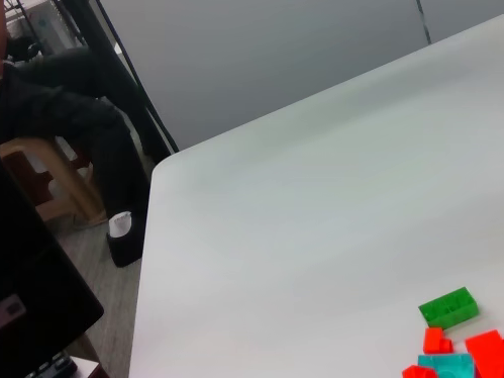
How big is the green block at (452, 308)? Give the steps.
Actual size ≈ 3.1 cm
Endpoints: (426, 320), (474, 299)
Size in pixels = √((474 − 426)² + (320 − 299)²) = 52 px
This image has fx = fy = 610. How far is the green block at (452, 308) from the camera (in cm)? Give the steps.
Depth = focal length × actual size / size in pixels = 610 × 3.1 / 52 = 36.4 cm
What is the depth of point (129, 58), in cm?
83.1
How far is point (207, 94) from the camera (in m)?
0.851
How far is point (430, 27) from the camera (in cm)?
81.4
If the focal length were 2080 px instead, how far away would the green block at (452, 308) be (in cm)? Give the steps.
Depth = focal length × actual size / size in pixels = 2080 × 3.1 / 52 = 124.0 cm
